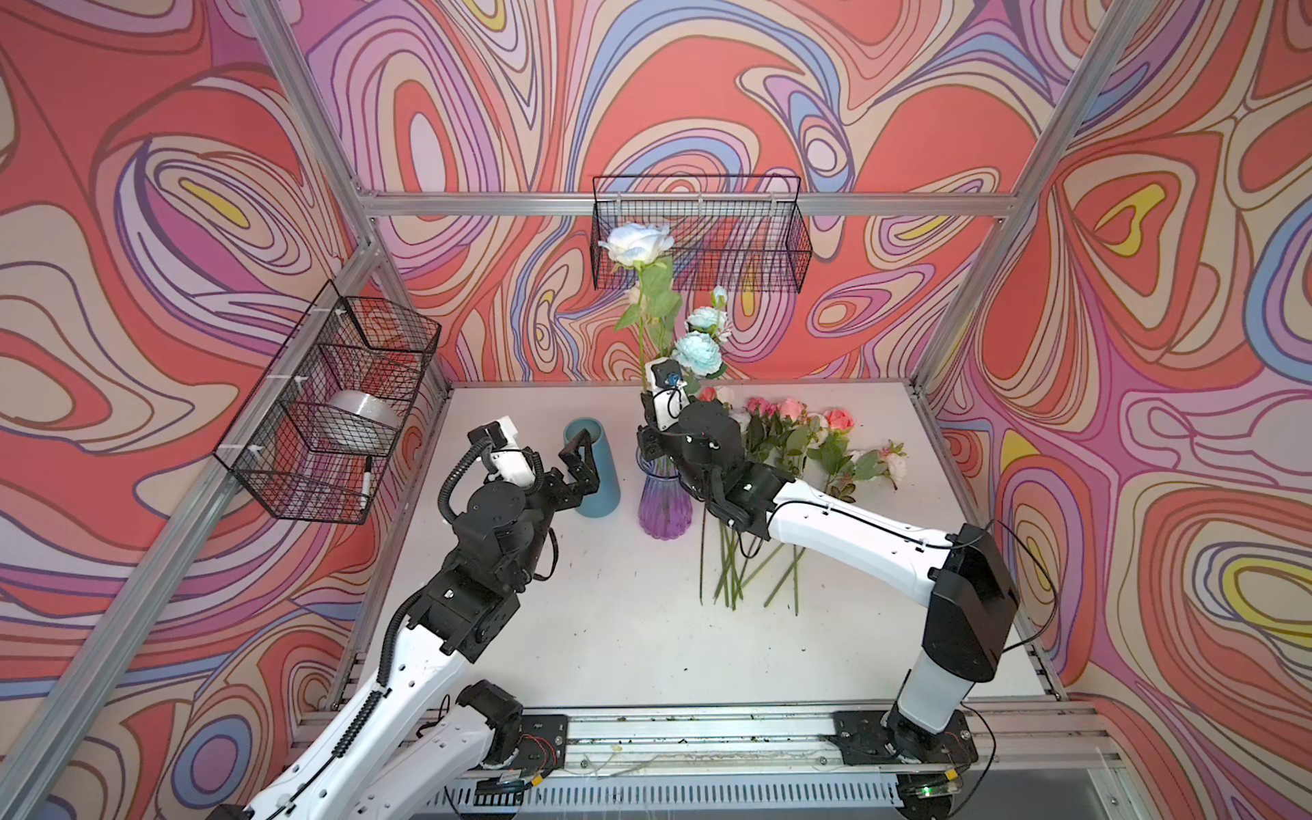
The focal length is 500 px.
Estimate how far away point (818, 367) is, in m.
1.27
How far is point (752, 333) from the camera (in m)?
1.18
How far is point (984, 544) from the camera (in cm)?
46.8
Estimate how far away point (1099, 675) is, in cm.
75.9
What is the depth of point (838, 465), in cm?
104.7
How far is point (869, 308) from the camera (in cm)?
113.5
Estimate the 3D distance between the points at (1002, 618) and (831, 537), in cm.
17.0
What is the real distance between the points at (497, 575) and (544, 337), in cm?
77.5
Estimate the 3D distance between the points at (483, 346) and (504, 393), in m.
0.13
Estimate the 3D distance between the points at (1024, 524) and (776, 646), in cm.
52.3
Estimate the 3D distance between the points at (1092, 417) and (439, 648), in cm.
95.9
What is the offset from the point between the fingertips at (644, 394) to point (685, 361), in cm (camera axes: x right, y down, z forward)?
6.2, -5.0, -1.3
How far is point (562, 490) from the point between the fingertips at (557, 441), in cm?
10.7
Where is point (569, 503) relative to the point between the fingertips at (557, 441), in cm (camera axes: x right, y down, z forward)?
2.9, 7.7, -7.1
